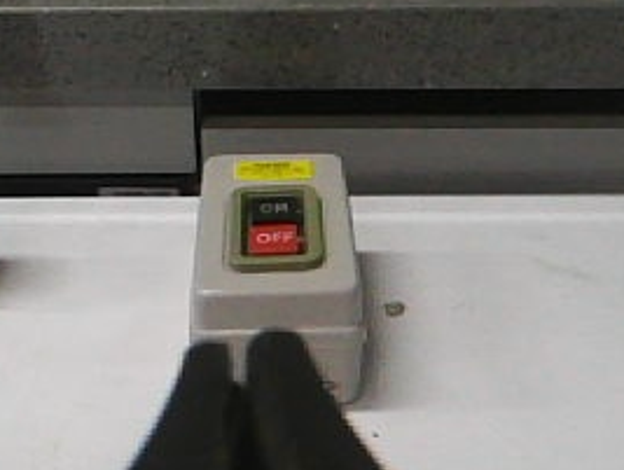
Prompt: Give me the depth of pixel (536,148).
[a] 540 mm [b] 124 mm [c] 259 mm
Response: a

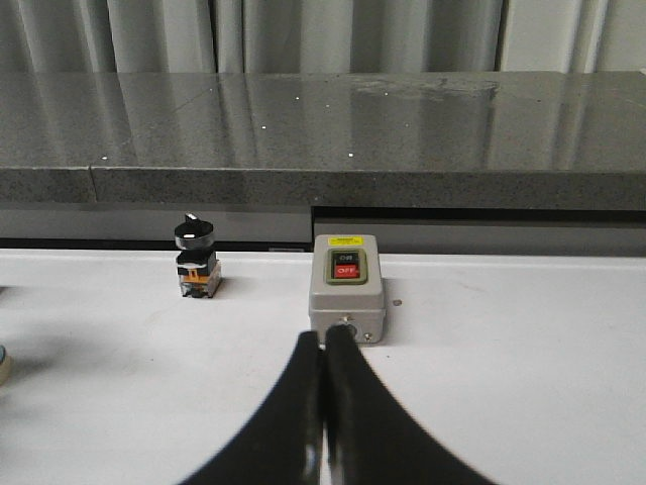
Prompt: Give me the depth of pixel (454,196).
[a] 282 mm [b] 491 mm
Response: b

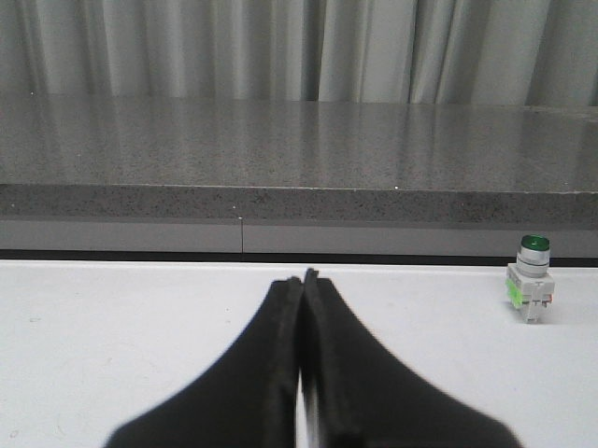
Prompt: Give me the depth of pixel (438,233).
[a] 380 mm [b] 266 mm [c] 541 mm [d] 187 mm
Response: c

